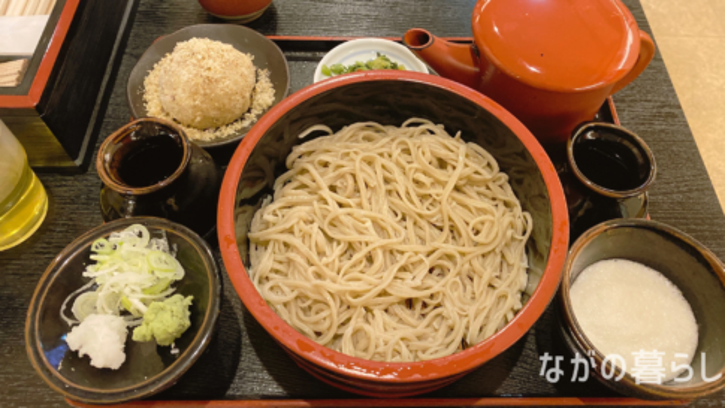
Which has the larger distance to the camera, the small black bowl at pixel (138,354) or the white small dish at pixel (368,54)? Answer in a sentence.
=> Comparing the white small dish at pixel (368,54) and the small black bowl at pixel (138,354), the more distant object is the white small dish.
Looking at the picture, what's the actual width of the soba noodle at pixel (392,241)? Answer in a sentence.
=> From the image, the width of the soba noodle at pixel (392,241) is estimated at 16 cm.
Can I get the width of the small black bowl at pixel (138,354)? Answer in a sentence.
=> Edge to edge, the small black bowl at pixel (138,354) spans 11 cm.
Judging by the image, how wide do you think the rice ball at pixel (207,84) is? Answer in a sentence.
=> The rice ball at pixel (207,84) measures 7 cm across.
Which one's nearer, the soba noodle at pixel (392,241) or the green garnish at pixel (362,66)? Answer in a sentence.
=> Comparing the soba noodle at pixel (392,241) and the green garnish at pixel (362,66), the smaller distance from the camera belongs to the soba noodle.
